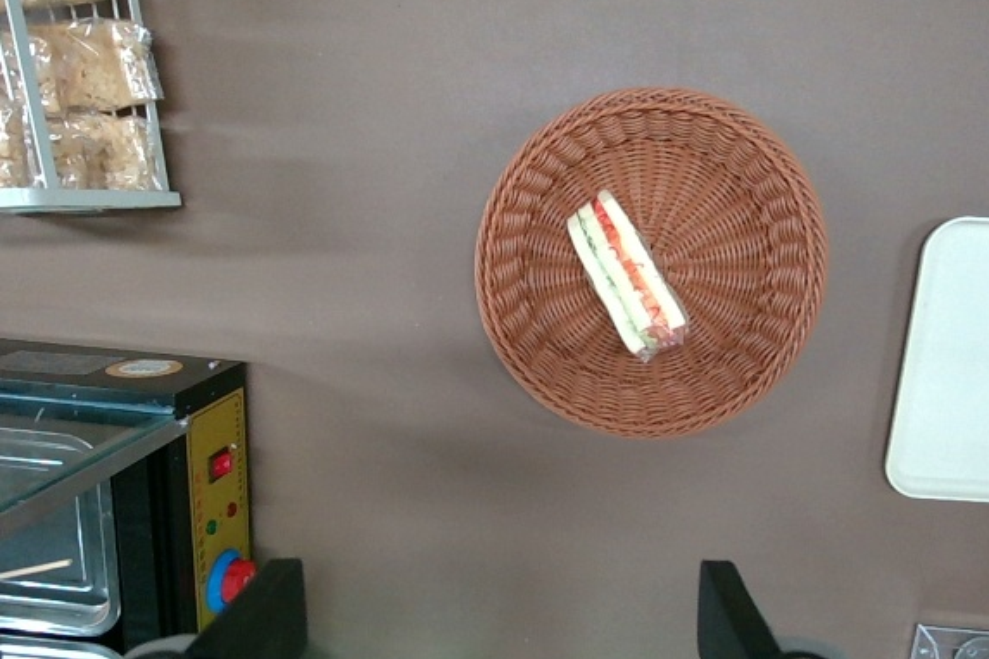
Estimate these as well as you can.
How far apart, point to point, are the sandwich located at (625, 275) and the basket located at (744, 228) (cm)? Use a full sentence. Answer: The distance separating the sandwich located at (625, 275) and the basket located at (744, 228) is roughly 13.9 centimetres.
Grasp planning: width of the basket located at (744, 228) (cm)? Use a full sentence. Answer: The width across the basket located at (744, 228) works out to 29.1 centimetres.
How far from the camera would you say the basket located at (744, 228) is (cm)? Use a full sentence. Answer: The distance from the camera to the basket located at (744, 228) is 59.0 centimetres.
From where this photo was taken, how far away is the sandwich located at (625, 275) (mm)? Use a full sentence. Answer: The z-distance from the camera to the sandwich located at (625, 275) is 524 millimetres.
